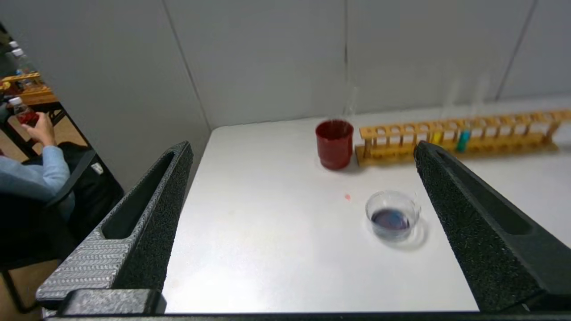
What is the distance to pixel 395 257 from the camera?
1.543 ft

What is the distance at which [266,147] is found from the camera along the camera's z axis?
0.74 m

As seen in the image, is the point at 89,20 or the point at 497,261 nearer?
the point at 497,261

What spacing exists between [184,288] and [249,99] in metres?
0.51

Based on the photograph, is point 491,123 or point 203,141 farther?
point 203,141

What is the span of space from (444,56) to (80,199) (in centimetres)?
129.1

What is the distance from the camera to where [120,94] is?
2.679 feet

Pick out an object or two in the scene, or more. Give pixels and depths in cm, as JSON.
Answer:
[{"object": "seated person", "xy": [31, 174], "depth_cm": 85.5}]

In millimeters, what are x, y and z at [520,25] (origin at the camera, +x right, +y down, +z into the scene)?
(529, -296, 634)

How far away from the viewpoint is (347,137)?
58.8 centimetres

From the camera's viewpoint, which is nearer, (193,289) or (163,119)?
(193,289)

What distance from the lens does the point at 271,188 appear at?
63.1 cm

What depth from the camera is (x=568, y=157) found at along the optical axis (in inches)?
22.53

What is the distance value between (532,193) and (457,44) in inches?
14.43

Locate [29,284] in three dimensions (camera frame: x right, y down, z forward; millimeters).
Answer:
(-1280, 638, 1442)

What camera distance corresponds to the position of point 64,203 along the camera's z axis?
99.1 centimetres

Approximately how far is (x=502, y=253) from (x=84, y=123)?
107.3cm

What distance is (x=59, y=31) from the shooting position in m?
0.70
